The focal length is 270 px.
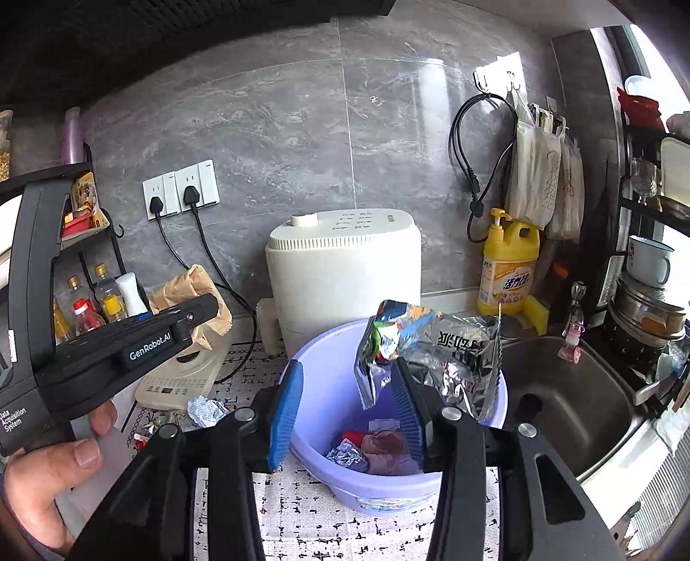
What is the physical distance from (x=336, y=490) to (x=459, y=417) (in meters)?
0.21

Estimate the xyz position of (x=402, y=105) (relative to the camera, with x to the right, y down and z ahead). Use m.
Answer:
(0.108, -0.359, 0.398)

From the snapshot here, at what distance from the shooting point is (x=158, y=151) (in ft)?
1.24

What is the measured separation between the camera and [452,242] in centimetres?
52.9

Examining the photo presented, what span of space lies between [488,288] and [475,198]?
19.4 cm

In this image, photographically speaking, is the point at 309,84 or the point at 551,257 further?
the point at 551,257

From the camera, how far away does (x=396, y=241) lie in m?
0.28

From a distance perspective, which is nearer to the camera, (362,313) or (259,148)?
(362,313)

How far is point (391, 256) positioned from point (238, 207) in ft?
1.10

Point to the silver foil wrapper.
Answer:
(448, 358)

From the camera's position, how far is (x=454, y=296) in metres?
0.57

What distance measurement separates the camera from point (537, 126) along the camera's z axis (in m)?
0.35

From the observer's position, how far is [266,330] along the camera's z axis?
445 millimetres

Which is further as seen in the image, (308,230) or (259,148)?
(259,148)

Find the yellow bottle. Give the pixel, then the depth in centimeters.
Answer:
(510, 268), 47.7 centimeters

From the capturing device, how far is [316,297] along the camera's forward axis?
30.2cm

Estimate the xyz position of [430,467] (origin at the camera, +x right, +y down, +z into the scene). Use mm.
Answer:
(26, 51, 64)

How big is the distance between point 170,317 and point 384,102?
19.54 inches

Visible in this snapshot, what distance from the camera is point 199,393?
377 millimetres
